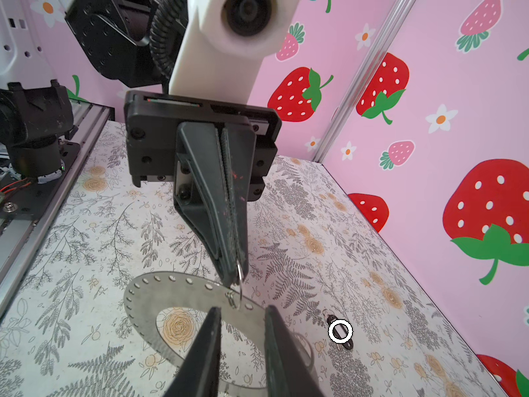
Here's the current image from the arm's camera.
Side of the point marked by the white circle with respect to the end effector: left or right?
Right.

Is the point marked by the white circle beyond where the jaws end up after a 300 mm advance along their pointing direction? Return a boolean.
False

